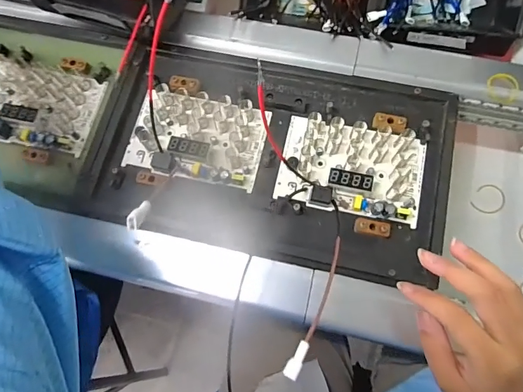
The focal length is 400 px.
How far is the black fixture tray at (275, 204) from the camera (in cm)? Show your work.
Edge pixels: (97, 166), (445, 226)
Real size ≈ 34.8 cm
Apparent size = √((445 - 97)² + (226 - 166)²) = 353 px
Depth = focal length · real size / apparent size = 400 · 34.8 / 353 = 39.4 cm
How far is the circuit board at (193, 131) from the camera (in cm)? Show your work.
Edge pixels: (135, 122), (262, 149)
Real size ≈ 13.1 cm
Apparent size = √((262 - 135)² + (149 - 122)²) = 130 px
Depth = focal length · real size / apparent size = 400 · 13.1 / 130 = 40.3 cm
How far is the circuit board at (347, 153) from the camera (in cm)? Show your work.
Edge pixels: (282, 153), (422, 182)
Real size ≈ 13.7 cm
Apparent size = √((422 - 282)² + (182 - 153)²) = 143 px
Depth = focal length · real size / apparent size = 400 · 13.7 / 143 = 38.3 cm
